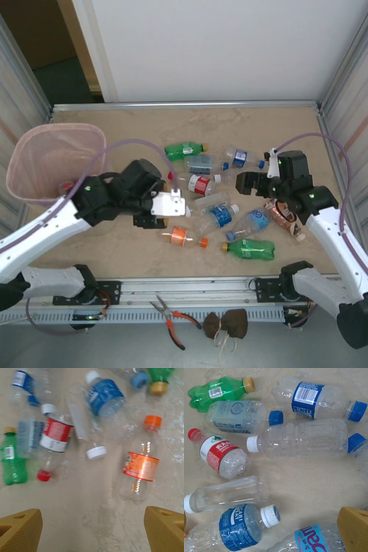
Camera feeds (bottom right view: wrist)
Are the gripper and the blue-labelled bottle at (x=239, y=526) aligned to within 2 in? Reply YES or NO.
NO
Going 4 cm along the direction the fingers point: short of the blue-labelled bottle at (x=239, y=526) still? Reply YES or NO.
YES
